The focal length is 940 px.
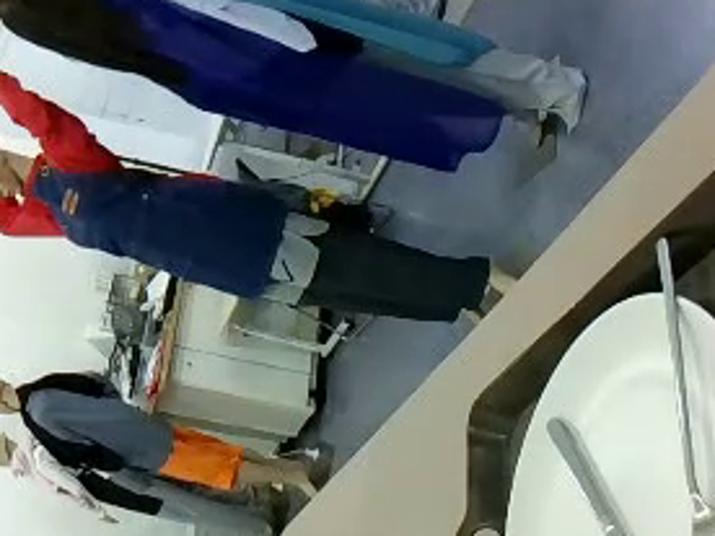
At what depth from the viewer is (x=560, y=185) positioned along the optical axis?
2.406 metres

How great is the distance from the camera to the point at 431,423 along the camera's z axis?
875 mm

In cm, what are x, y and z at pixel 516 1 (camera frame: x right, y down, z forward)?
(52.7, -89.9, 304.2)

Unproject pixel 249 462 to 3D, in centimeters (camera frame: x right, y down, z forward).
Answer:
(-53.3, 95.2, 455.0)

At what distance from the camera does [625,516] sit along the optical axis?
0.515 m

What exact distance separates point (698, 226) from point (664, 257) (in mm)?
26

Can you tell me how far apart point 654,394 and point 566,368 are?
0.093 m

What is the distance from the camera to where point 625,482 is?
1.714ft

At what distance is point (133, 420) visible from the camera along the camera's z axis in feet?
14.303

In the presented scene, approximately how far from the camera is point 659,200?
588 millimetres

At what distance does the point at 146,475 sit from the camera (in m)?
4.624

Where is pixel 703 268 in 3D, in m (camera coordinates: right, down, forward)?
(0.197, -0.003, 0.514)

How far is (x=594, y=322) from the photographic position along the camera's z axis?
1.902ft

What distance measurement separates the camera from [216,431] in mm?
4790
